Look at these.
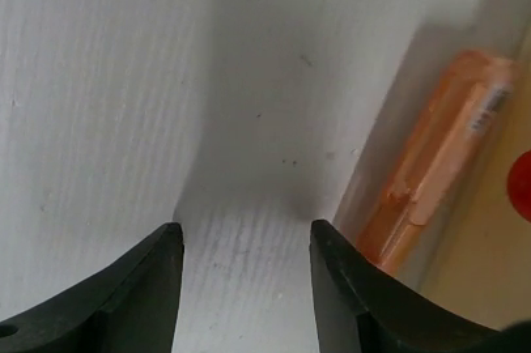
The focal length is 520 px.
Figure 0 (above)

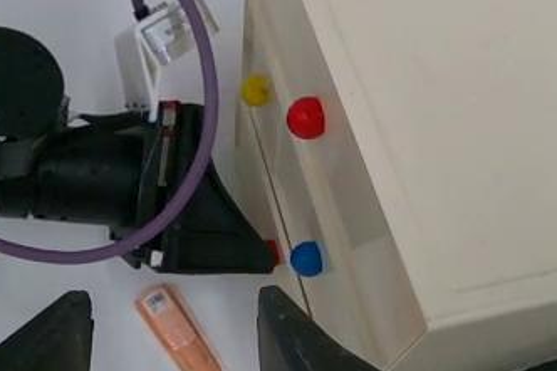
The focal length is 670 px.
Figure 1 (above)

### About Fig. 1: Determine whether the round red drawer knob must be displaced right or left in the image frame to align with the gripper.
Left

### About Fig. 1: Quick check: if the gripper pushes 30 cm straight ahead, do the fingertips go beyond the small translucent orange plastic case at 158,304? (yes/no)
Yes

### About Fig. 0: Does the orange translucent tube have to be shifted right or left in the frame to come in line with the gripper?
Left

